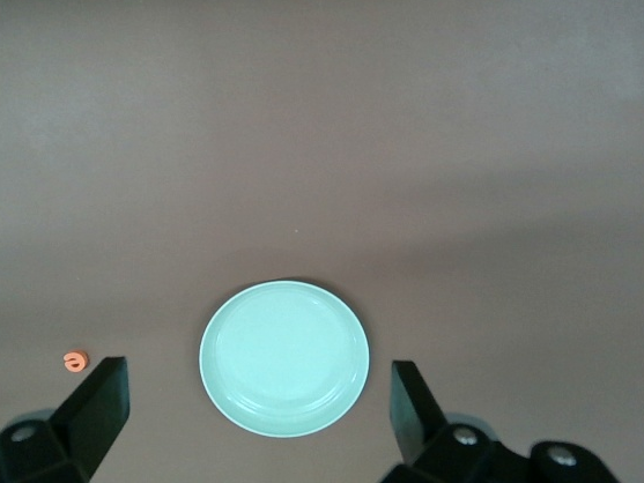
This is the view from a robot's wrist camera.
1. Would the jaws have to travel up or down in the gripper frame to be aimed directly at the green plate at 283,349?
down
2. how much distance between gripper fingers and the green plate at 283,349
0.395 m
